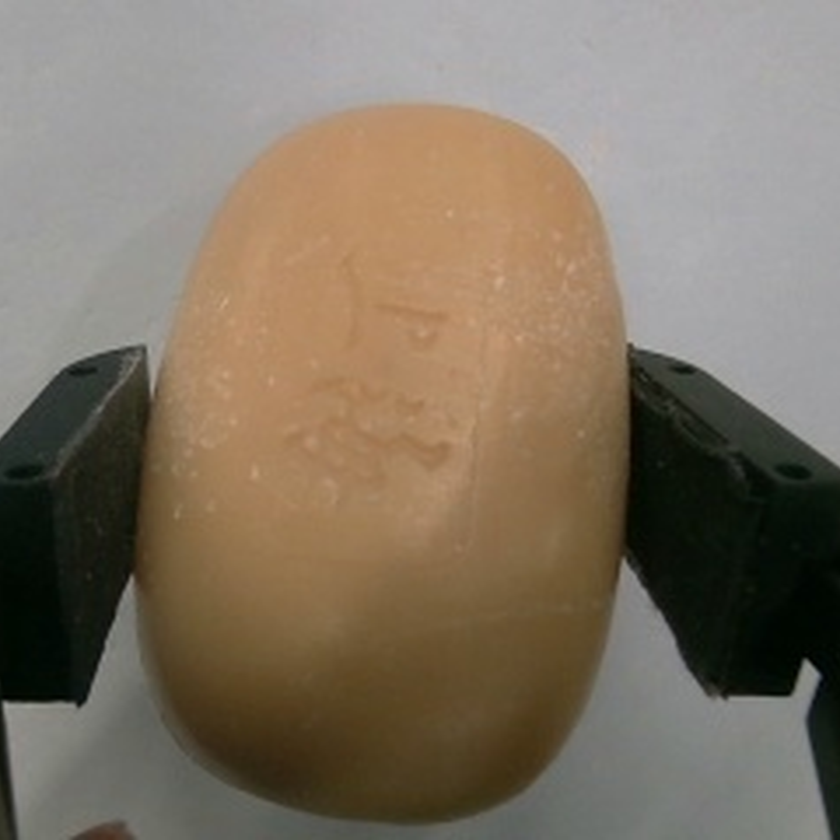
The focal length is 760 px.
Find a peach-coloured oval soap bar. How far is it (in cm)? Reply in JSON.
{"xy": [390, 460], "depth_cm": 7.3}
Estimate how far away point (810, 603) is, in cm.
7.4
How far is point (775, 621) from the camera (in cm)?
7.4
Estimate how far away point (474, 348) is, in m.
0.076
